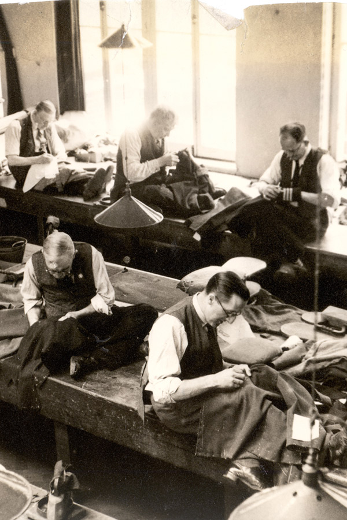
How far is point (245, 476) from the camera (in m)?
3.791
